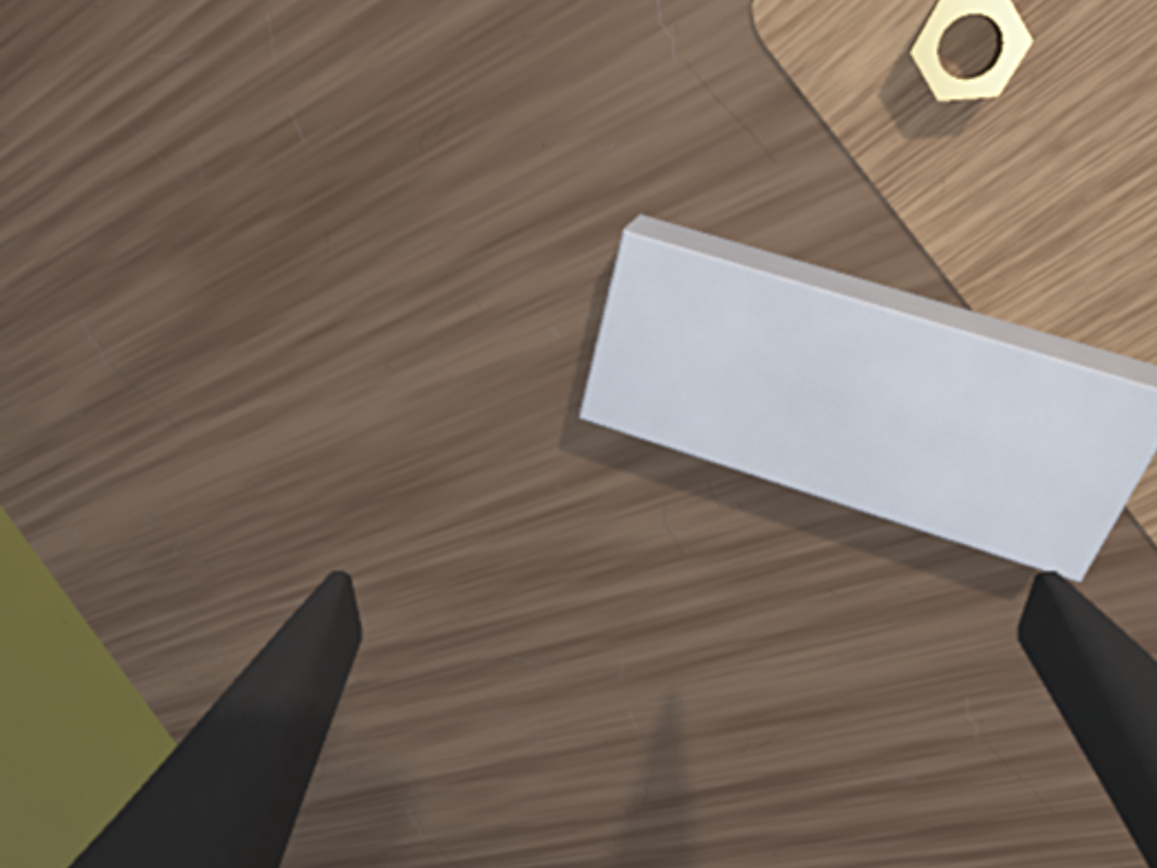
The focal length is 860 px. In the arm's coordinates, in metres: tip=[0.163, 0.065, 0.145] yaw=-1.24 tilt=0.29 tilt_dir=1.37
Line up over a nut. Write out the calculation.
Nut: at (999, 60)
Going straight down, the gripper lands at: (764, 337)
Offset right in the image ~ 0.054 m
Offset up in the image ~ 0.079 m
Image right, in the arm's axes = (cos(yaw), sin(yaw)) = (cos(-1.24), sin(-1.24)) = (0.325, -0.946)
Image up, in the arm's axes = (-sin(yaw), cos(yaw)) = (0.946, 0.325)
Move = offset right * image right + offset up * image up = 0.054 * (0.325, -0.946) + 0.079 * (0.946, 0.325) = (0.092, -0.025) m
Goal = tip + move = (0.163, 0.065) + (0.092, -0.025) = (0.255, 0.040) m
Distance to move = sqrt(0.092**2 + (-0.025)**2) = 0.095 m
Lined up before moving (within 0.02 m)? 0.095 >= 0.02, so no
